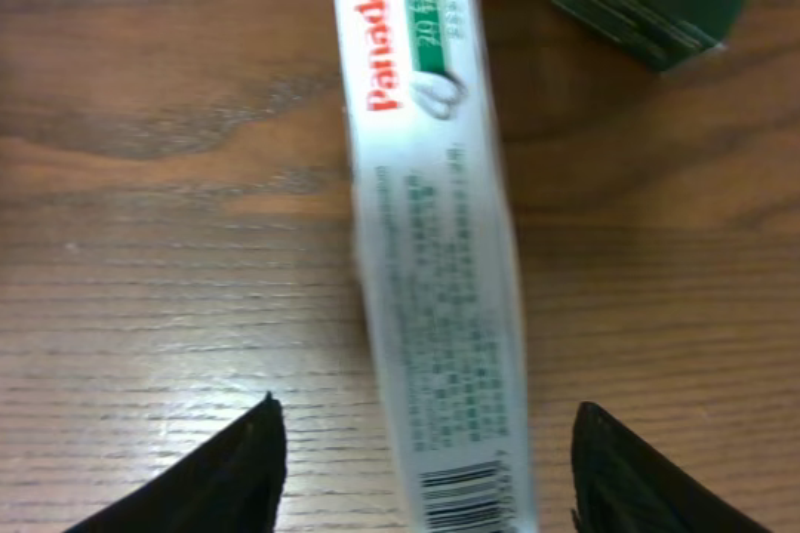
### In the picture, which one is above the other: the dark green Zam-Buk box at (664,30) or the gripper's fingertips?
The dark green Zam-Buk box at (664,30).

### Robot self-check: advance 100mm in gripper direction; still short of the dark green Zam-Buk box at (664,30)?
No.

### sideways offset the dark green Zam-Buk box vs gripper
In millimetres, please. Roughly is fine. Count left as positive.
-56

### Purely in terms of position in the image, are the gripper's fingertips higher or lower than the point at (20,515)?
Higher.

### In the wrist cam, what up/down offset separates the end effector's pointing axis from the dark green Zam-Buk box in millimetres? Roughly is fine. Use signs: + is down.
-75

